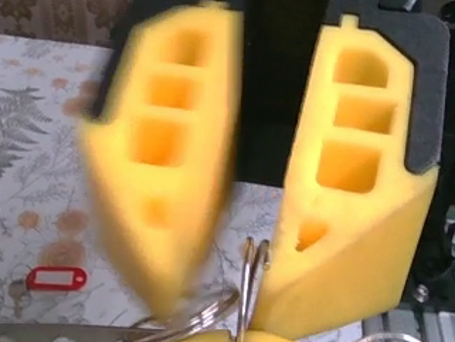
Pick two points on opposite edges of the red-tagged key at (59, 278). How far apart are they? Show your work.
Physical size: about 4.9 cm
Edges: (26, 278), (87, 278)
Size in the image = 87 - 26 = 61 px
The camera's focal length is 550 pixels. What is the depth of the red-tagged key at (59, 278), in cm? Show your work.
Distance from the camera = focal length * physical size / size in the image = 550 * 4.9 / 61 = 44.2 cm
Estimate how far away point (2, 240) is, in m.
0.482
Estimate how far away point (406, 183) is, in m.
0.094
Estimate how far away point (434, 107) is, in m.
0.103
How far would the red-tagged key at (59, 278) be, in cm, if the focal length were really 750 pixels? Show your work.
Distance from the camera = focal length * physical size / size in the image = 750 * 4.9 / 61 = 60.2 cm
